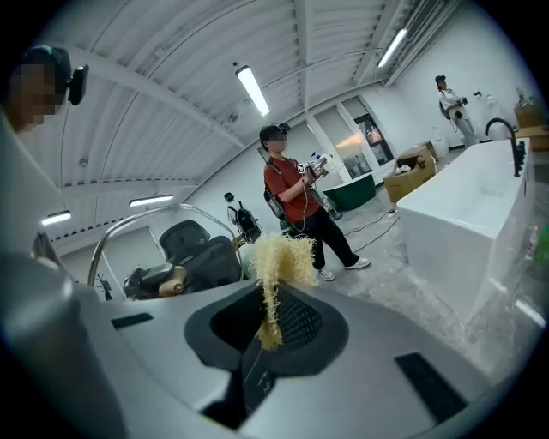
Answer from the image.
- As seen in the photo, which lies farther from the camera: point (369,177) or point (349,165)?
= point (349,165)
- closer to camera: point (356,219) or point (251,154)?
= point (356,219)
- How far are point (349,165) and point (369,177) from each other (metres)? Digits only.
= 0.83
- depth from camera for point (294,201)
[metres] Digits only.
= 1.06
